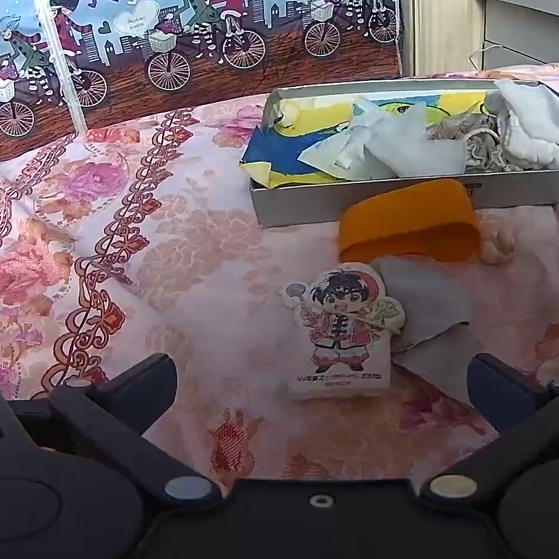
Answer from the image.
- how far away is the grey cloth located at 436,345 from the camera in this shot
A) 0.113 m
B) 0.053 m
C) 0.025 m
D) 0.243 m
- D) 0.243 m
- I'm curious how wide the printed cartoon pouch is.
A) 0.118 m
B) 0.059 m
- B) 0.059 m
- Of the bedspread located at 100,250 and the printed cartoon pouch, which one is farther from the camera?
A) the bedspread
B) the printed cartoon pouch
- A) the bedspread
